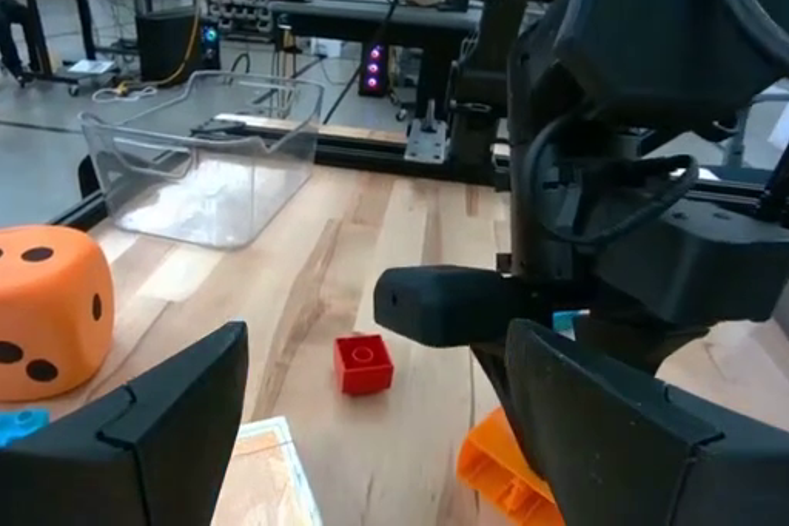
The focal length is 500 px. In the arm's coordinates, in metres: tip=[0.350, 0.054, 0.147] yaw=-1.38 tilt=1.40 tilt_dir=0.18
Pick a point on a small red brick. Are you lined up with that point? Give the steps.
Small red brick: pixel (364, 361)
Spot straight below the gripper: below the image
Gap right in the image ~ 0.014 m
Gap up in the image ~ 0.151 m
Image right, in the arm's axes = (cos(yaw), sin(yaw)) = (cos(-1.38), sin(-1.38)) = (0.190, -0.982)
Image up, in the arm's axes = (-sin(yaw), cos(yaw)) = (0.982, 0.190)
Move = gap right * image right + gap up * image up = 0.014 * (0.190, -0.982) + 0.151 * (0.982, 0.190) = (0.151, 0.015) m
New position = tip + move = (0.350, 0.054) + (0.151, 0.015) = (0.501, 0.069) m
Length of the move = sqrt(0.151**2 + 0.015**2) = 0.152 m
Lined up (within 0.02 m)? 0.152 >= 0.02, so no
